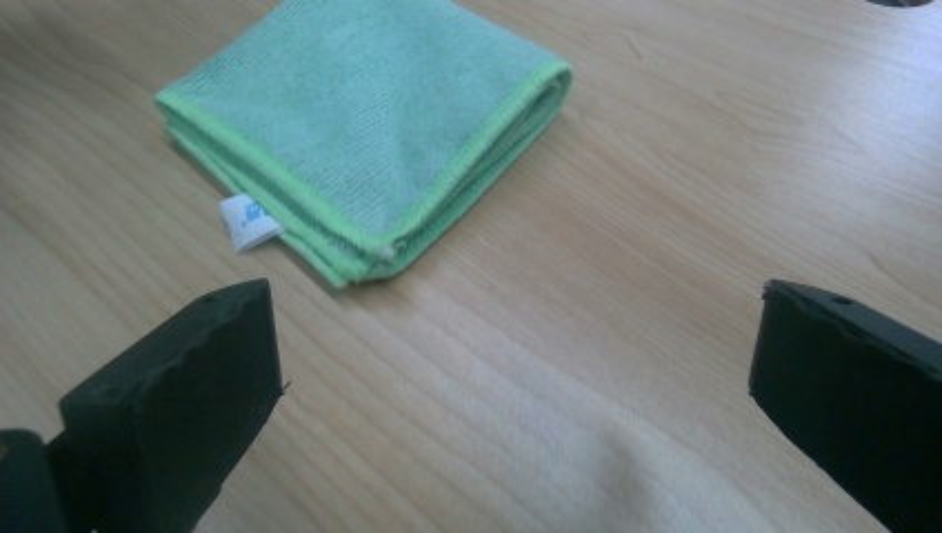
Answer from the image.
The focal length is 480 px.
Confirm or deny: the small white tag is wider than 3 centimetres. (yes/no)
No.
What is the distance between the camera and the small white tag? Answer in centimeters.
17
